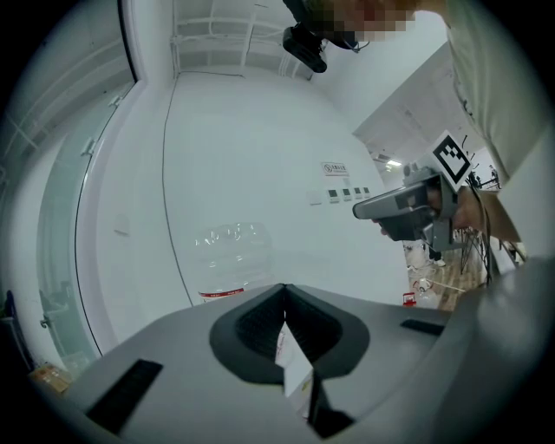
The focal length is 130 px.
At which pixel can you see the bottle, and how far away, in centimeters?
(227, 258), 27.6 centimeters

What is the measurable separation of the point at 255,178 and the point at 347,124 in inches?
54.38

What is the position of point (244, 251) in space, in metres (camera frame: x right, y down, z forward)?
(-0.080, 0.070, 0.298)

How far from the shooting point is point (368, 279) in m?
0.77

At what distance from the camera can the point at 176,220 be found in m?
0.51

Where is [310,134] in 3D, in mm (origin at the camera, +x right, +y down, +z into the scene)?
(251, -703, 930)

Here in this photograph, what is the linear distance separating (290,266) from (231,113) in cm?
110.5

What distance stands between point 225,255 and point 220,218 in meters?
0.35

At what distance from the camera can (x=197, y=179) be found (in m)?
0.58

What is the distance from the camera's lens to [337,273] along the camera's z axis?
0.71 meters

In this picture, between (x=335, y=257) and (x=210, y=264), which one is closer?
(x=210, y=264)

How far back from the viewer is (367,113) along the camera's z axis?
950 millimetres

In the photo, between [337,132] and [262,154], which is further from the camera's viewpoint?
[337,132]

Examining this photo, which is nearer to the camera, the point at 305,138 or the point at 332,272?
the point at 332,272

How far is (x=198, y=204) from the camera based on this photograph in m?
0.56

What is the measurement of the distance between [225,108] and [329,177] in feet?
3.07

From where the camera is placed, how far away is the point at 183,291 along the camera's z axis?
44.8cm

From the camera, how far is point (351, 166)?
0.99 metres
